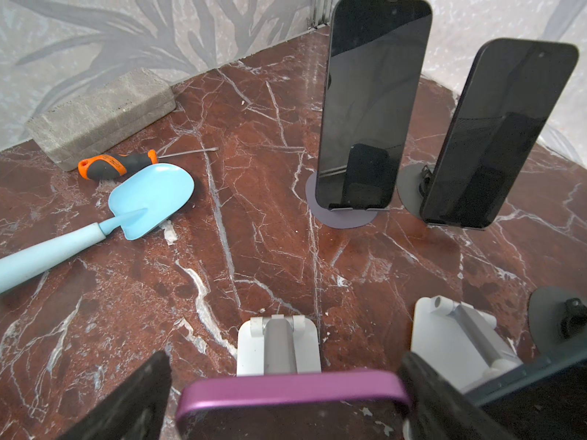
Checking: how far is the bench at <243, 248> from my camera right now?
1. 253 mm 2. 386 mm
1
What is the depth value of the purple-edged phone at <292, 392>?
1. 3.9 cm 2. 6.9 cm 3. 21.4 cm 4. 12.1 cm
2
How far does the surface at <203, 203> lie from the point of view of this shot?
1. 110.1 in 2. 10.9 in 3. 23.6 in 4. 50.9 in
2
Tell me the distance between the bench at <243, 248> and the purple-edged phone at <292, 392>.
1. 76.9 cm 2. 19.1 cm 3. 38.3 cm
2
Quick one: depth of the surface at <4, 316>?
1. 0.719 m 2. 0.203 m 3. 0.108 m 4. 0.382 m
2
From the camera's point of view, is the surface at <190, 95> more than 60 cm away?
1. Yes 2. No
2
